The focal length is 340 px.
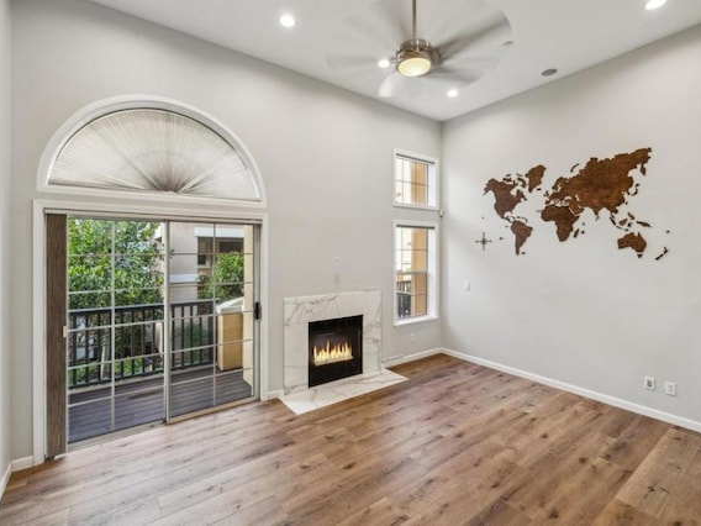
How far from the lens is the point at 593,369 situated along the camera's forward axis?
4.06 m

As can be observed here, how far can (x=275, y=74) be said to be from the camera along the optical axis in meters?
3.98

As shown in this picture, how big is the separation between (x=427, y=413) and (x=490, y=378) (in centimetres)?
144

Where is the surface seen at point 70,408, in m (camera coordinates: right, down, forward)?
(-2.61, 1.35, 3.23)

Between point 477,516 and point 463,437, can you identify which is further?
point 463,437

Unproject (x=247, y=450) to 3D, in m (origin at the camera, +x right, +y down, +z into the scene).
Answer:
(-0.89, 1.62, 2.99)

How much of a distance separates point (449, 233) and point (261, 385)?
3.65m

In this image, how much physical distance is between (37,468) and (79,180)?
236 cm

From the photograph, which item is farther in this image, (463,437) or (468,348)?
(468,348)

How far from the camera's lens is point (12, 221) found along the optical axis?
270 cm

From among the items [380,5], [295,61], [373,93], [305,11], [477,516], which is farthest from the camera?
[373,93]

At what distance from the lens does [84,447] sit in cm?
302

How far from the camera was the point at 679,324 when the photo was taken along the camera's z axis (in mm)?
3440

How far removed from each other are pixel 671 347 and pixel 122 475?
5143mm

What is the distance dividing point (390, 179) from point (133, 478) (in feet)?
14.2

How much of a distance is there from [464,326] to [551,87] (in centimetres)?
348

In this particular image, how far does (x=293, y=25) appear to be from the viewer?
330cm

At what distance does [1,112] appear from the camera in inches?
98.2

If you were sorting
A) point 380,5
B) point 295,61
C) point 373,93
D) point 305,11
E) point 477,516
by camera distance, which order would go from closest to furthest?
point 380,5, point 477,516, point 305,11, point 295,61, point 373,93

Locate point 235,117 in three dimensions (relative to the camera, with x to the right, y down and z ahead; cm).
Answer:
(-124, -156, 370)

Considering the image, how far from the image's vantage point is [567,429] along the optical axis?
3363 mm

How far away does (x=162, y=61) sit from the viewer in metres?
3.30

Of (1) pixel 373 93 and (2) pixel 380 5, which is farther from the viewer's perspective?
(1) pixel 373 93
